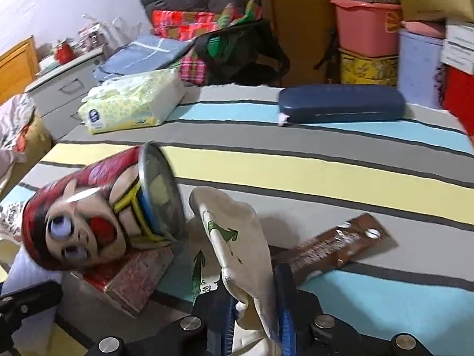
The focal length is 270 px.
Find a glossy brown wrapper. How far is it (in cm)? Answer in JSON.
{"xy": [338, 241], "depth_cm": 15.2}
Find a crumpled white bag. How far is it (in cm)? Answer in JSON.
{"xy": [236, 241], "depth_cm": 10.7}
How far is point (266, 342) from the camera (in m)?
0.111
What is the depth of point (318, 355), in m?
0.067
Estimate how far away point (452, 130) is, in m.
0.238
